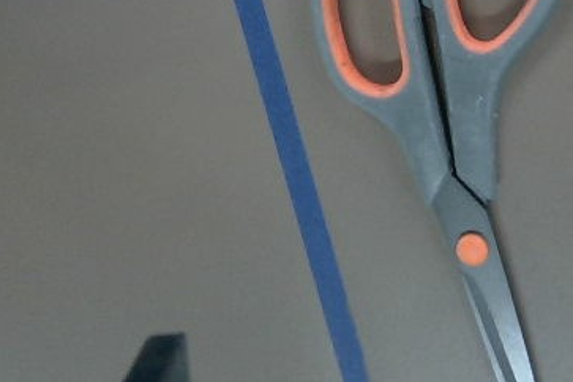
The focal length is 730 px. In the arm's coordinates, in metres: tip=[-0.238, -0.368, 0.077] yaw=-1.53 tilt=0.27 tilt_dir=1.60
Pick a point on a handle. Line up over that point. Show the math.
Handle: at (403, 104)
Spot straight below the gripper: (453, 243)
Error right in the image ~ -0.014 m
Error up in the image ~ 0.045 m
Image right, in the arm's axes = (cos(yaw), sin(yaw)) = (cos(-1.53), sin(-1.53)) = (0.041, -0.999)
Image up, in the arm's axes = (-sin(yaw), cos(yaw)) = (0.999, 0.041)
Move = error right * image right + error up * image up = -0.014 * (0.041, -0.999) + 0.045 * (0.999, 0.041) = (0.044, 0.016) m
Goal = tip + move = (-0.238, -0.368) + (0.044, 0.016) = (-0.194, -0.352) m
Length of the move = sqrt(0.044**2 + 0.016**2) = 0.047 m
Already lined up (within 0.02 m)? 0.047 >= 0.02, so no
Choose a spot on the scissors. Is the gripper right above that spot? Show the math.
Scissors: at (445, 125)
Spot straight below the gripper: (453, 243)
Error right in the image ~ -0.002 m
Error up in the image ~ 0.037 m
Image right, in the arm's axes = (cos(yaw), sin(yaw)) = (cos(-1.53), sin(-1.53)) = (0.041, -0.999)
Image up, in the arm's axes = (-sin(yaw), cos(yaw)) = (0.999, 0.041)
Move = error right * image right + error up * image up = -0.002 * (0.041, -0.999) + 0.037 * (0.999, 0.041) = (0.037, 0.004) m
Goal = tip + move = (-0.238, -0.368) + (0.037, 0.004) = (-0.201, -0.364) m
Length of the move = sqrt(0.037**2 + 0.004**2) = 0.037 m
Lined up (within 0.02 m)? 0.037 >= 0.02, so no
